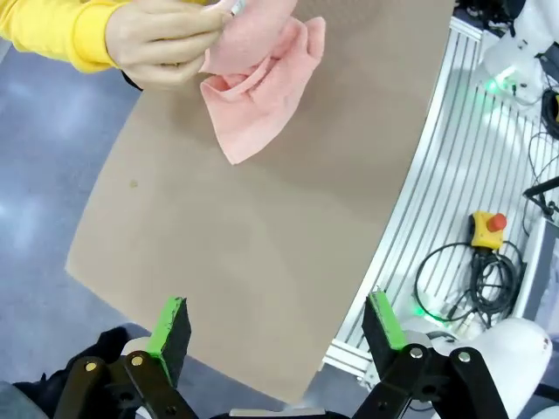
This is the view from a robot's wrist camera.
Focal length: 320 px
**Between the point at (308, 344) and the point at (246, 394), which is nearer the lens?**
point at (308, 344)

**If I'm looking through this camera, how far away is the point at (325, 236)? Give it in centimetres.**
57.6

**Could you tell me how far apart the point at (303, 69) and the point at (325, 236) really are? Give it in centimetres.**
31.5

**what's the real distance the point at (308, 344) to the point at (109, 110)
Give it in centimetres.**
175.8

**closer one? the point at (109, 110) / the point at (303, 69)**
point at (303, 69)

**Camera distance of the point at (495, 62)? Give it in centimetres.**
66.7

